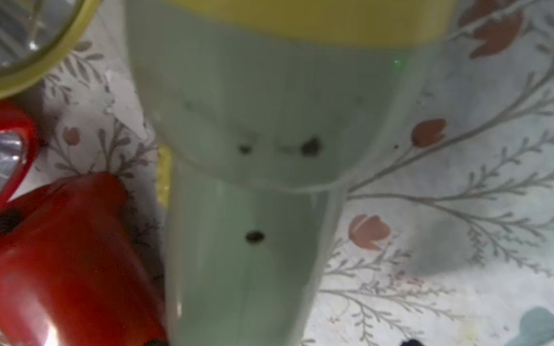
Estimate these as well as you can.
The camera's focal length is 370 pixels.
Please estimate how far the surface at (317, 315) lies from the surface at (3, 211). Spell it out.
Ninety-six millimetres
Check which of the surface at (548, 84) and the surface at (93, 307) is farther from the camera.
The surface at (93, 307)
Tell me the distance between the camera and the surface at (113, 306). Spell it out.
One hundred one millimetres
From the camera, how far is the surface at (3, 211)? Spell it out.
Ninety-nine millimetres
